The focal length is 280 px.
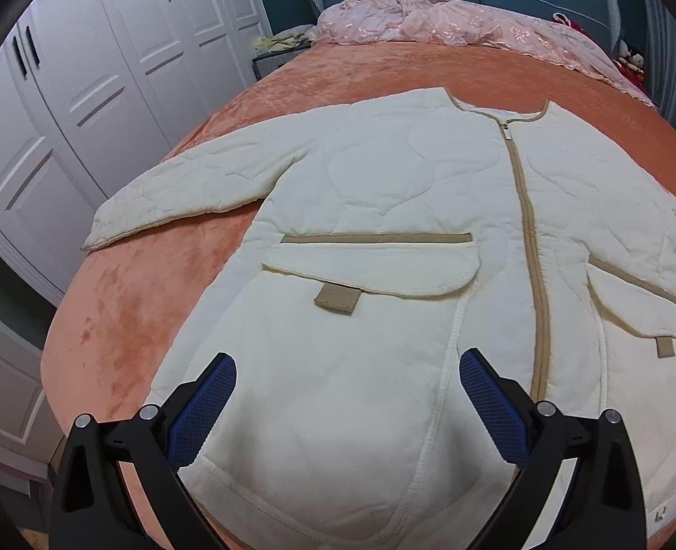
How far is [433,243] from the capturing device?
20.1cm

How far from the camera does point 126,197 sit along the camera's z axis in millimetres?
371

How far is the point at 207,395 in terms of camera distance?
8.6 centimetres

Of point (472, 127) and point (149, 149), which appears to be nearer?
point (472, 127)

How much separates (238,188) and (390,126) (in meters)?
0.200

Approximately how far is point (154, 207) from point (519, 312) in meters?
0.434

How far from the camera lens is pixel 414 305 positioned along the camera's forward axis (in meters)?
0.171

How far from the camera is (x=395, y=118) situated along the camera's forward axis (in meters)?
0.320

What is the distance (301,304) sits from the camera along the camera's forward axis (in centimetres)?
18.5

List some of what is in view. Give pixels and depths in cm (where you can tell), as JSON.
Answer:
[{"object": "pink blanket", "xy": [458, 20]}, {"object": "cream quilted jacket", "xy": [391, 213], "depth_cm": 22.6}, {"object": "orange bed", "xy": [135, 303], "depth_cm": 24.5}]

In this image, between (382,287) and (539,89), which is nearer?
(382,287)

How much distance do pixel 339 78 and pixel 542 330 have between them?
68.1cm

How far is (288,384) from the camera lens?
0.152 m

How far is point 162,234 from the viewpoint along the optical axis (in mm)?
307

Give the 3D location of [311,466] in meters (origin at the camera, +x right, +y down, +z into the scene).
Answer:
(-0.015, 0.102, 0.122)

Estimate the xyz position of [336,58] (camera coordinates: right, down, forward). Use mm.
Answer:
(-12, -737, 736)

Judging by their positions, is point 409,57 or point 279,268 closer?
point 279,268

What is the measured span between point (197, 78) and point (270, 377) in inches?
61.32
